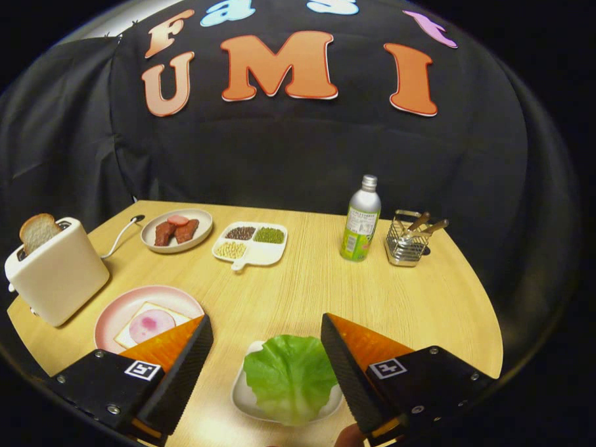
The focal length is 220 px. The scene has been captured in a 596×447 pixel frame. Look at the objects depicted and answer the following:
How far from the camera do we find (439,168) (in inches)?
22.45

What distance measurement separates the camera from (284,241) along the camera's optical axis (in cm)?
49.6

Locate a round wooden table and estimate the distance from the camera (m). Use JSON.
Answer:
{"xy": [355, 294], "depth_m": 0.367}

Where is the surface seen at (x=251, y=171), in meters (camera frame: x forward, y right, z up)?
(0.744, -0.164, 0.215)

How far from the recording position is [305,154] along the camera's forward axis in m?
0.659

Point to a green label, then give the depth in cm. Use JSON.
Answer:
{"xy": [361, 227], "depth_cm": 40.9}

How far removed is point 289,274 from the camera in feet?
1.364

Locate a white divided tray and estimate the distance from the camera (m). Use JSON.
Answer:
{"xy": [263, 252], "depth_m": 0.461}

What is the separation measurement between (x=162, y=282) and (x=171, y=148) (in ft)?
2.362

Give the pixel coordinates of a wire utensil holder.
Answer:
(406, 245)

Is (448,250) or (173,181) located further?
(173,181)

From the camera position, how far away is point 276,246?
0.477m

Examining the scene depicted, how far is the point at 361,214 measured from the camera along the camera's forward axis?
39.8 cm

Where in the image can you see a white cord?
(120,234)

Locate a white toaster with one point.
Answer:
(56, 271)

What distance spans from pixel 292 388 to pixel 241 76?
2.875 ft

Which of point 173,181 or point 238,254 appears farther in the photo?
point 173,181

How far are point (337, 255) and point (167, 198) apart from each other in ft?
3.087

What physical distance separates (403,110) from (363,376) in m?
0.701

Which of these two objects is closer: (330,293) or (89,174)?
(330,293)

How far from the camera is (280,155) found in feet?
2.234

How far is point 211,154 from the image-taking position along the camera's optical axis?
745 mm

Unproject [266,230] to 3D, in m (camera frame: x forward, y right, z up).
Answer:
(0.543, -0.080, -0.020)
